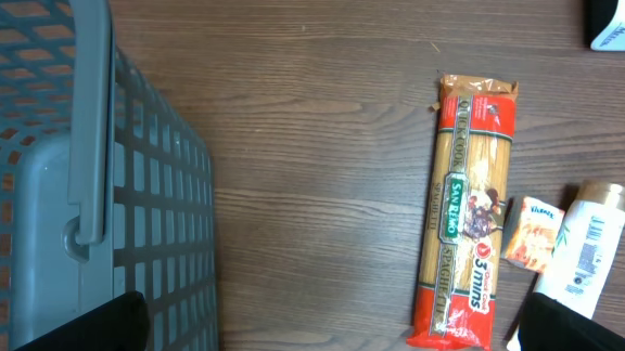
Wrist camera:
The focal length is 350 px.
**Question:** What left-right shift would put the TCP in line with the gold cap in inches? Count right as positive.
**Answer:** 11.6

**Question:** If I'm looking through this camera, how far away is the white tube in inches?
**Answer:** 14.8

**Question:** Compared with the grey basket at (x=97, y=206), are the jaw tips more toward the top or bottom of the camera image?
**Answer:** Bottom

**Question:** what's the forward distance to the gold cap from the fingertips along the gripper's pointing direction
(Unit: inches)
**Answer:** 10.3

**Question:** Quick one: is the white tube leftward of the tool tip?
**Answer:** Nope

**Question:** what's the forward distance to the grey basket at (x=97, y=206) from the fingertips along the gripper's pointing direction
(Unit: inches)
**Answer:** 2.6

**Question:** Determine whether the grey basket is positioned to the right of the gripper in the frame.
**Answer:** Nope

